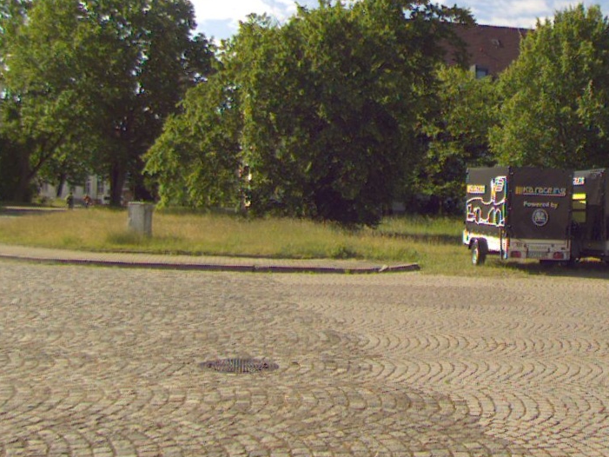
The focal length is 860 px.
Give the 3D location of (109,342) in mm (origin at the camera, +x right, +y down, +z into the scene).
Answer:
(-1885, 1068, 8550)

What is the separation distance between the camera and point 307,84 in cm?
3599

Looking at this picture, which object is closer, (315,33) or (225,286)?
(225,286)

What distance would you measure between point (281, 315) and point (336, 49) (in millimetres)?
32933

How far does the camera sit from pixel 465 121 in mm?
55995

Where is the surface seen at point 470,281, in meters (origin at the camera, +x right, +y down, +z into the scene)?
(3.06, 0.92, 15.55)

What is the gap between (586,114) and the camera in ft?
145

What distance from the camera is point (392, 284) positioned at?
48.7 feet

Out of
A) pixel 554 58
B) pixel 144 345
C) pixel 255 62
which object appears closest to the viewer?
pixel 144 345

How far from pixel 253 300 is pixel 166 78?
53.9m

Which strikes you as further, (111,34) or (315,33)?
(111,34)

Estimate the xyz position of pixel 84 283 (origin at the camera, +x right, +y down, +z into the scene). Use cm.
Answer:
(-339, 81, 1359)

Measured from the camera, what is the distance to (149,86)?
69.0 m

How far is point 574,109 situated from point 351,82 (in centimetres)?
1308

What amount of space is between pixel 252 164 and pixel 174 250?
793 inches

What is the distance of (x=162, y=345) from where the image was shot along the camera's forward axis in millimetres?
8519

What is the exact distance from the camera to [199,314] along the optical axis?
1062 centimetres

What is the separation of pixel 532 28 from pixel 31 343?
44.0 m

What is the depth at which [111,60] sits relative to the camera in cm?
6148

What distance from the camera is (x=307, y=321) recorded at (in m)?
10.3

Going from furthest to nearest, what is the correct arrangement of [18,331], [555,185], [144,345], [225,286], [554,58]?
[554,58] > [555,185] > [225,286] > [18,331] > [144,345]

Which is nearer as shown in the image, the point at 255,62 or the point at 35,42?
the point at 255,62

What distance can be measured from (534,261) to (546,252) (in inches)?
49.6
